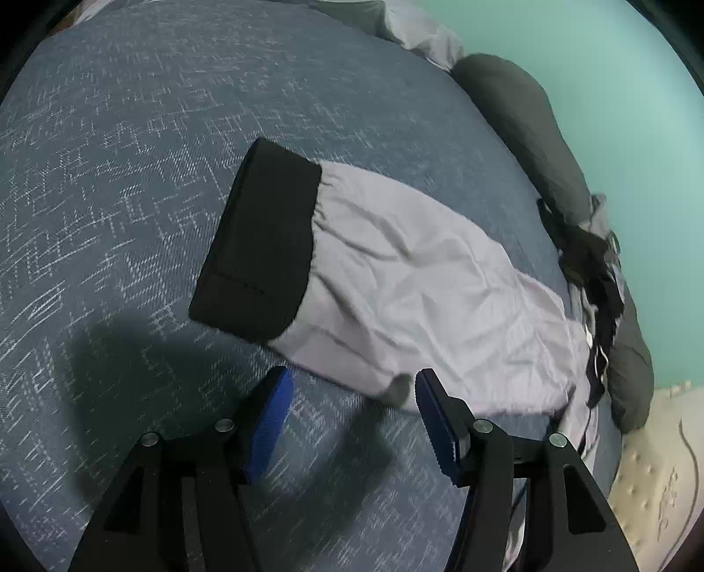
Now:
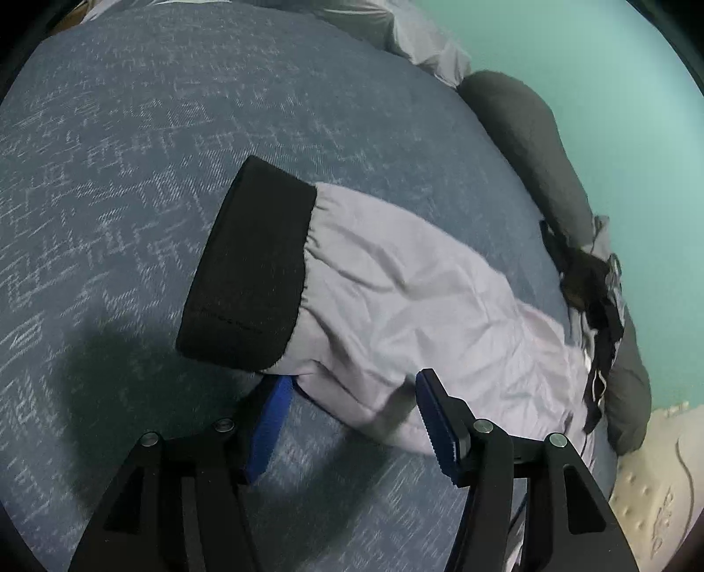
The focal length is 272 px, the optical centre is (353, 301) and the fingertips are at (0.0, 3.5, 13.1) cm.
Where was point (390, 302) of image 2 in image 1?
[395, 269]
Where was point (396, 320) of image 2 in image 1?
[401, 286]
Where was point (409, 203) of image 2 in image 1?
[408, 178]
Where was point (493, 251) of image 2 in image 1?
[490, 225]
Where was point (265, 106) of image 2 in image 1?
[268, 92]
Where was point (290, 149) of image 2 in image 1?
[294, 129]
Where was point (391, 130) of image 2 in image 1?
[388, 113]
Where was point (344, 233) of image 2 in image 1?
[349, 206]
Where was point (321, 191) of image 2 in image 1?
[326, 169]
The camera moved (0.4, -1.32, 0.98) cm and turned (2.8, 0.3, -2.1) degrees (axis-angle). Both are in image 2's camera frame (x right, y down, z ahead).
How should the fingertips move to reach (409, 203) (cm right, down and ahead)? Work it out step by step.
Same point in image 1: (408, 178)
Lens distortion: small
With the camera's turn undone = (408, 178) rotated by (-2.8, -0.3, 2.1) degrees = (410, 196)
Parallax in y = 196 - 203 = -7 px, too small to triangulate
Depth by eye: about 20.6 cm
Right of the camera: about 4.5 cm
Down from the camera: about -7.9 cm
From the fingertips = (right, down, depth) - fingertips = (4.5, -7.9, 20.6) - (0.0, 3.5, 13.1) = (4.5, -11.4, 7.5) cm
Is that point where the fingertips would close? no
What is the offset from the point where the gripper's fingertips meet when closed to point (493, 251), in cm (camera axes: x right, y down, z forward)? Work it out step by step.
Same point in image 1: (490, 225)
Lens distortion: too large to triangulate
Depth by eye: about 29.3 cm
Right of the camera: about 16.9 cm
Down from the camera: about -6.1 cm
From the fingertips = (right, down, depth) - fingertips = (16.9, -6.1, 29.3) - (0.0, 3.5, 13.1) = (16.9, -9.6, 16.2) cm
Is that point where the fingertips would close? no
